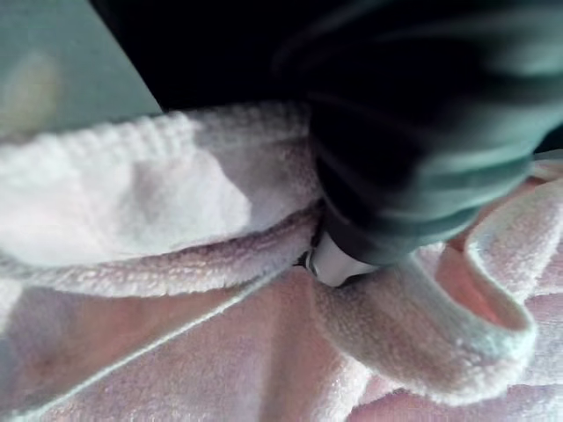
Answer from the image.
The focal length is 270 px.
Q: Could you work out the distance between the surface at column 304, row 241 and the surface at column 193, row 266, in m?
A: roughly 0.033 meters
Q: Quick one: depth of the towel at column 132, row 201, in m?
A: roughly 0.066 meters
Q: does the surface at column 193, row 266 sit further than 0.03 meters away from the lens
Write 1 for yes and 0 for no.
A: 1
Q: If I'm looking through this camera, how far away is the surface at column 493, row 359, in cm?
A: roughly 7.9 centimeters
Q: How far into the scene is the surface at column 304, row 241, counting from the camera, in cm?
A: roughly 8.1 centimeters
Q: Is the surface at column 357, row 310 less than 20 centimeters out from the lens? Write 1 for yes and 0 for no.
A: 1
